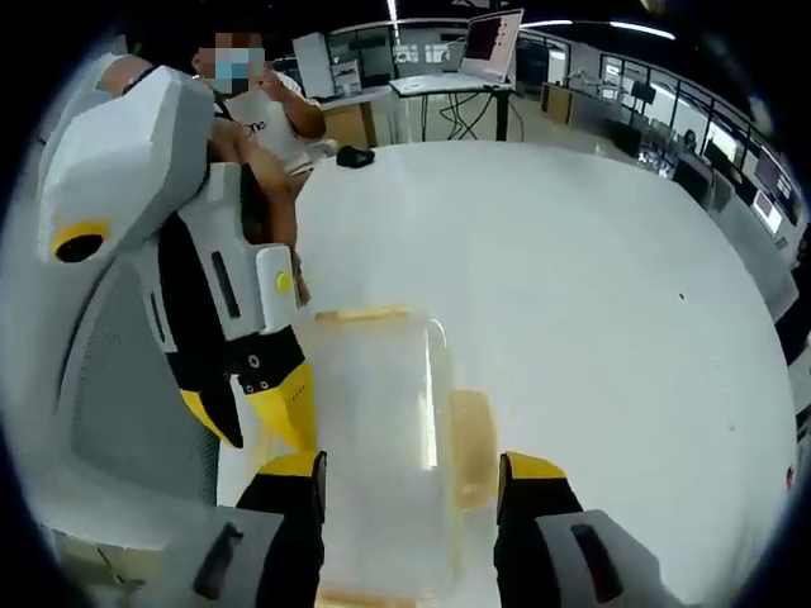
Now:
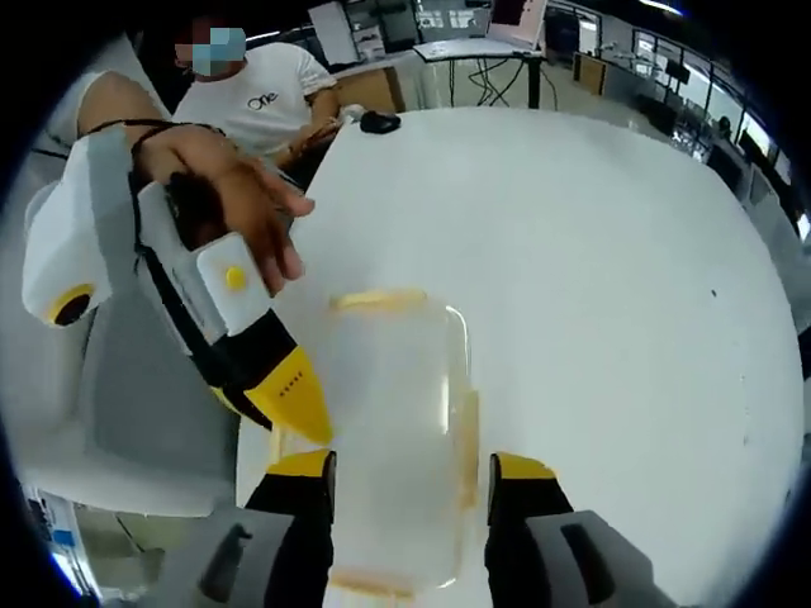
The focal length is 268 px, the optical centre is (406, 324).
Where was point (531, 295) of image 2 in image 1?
[506, 306]
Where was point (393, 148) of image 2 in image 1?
[370, 180]
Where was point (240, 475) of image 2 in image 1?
[221, 495]
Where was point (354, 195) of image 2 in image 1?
[334, 222]
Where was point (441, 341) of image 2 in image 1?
[422, 352]
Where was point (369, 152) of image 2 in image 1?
[347, 184]
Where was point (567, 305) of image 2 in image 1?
[541, 313]
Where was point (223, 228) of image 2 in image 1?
moved
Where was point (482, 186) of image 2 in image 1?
[455, 212]
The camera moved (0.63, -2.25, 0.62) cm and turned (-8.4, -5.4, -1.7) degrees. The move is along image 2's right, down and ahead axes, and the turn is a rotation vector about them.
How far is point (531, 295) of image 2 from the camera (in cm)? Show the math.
Same point in image 1: (506, 306)
Lens distortion: too large to triangulate
Estimated depth ≈ 22.2 cm
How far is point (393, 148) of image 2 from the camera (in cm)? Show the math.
Same point in image 1: (370, 180)
Lens distortion: too large to triangulate
Estimated depth ≈ 37.4 cm
